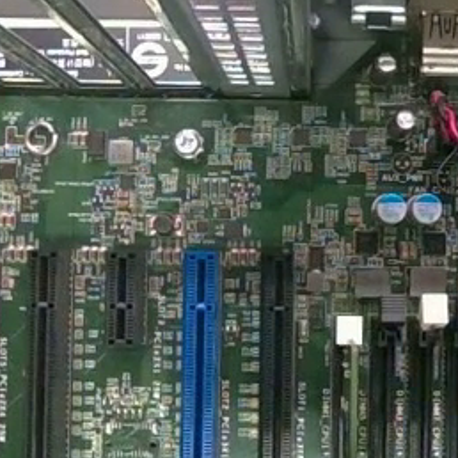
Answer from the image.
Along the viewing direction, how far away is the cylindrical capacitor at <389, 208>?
~187 mm

